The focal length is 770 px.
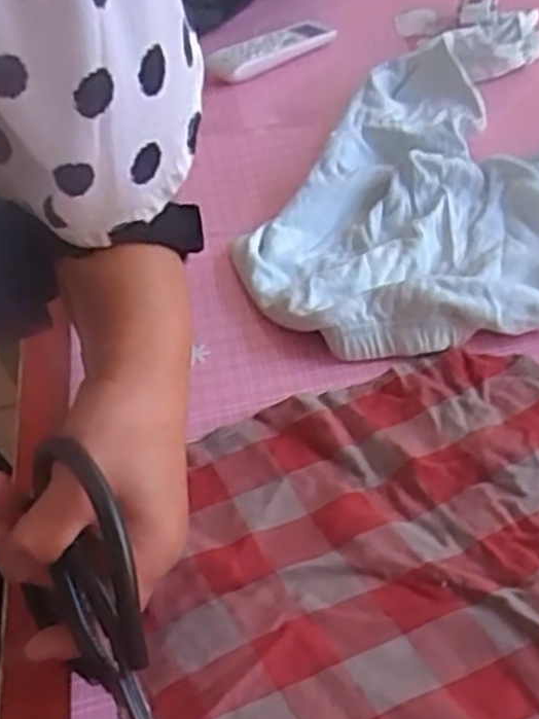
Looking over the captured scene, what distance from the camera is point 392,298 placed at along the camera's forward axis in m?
0.487

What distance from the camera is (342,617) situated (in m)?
0.357

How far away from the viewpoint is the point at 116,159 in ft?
1.088

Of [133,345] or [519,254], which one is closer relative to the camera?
[133,345]

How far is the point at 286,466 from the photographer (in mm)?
437

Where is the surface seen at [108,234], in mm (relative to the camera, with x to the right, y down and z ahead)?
(-69, -51, 361)

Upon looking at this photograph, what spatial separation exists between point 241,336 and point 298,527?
169mm

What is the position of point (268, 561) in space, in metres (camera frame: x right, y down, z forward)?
(0.000, 0.104, 0.385)

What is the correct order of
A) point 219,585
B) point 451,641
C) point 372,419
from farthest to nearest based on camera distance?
1. point 372,419
2. point 219,585
3. point 451,641

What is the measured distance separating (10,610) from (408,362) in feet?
0.869

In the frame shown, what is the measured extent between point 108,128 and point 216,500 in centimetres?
19.5

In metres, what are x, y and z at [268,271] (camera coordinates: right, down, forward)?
(0.002, -0.057, 0.557)

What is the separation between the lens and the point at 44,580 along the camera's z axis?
0.350m

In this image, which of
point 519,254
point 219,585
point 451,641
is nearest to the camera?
point 451,641

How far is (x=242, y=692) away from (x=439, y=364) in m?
0.234

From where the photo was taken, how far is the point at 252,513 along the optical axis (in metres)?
0.413

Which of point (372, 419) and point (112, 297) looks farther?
point (372, 419)

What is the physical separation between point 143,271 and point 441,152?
321 millimetres

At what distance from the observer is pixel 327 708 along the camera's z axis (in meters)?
0.322

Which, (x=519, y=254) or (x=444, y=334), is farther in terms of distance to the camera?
(x=519, y=254)

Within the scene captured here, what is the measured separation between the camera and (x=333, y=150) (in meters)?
0.623

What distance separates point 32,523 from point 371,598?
0.161 meters

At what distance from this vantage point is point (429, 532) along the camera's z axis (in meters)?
0.389
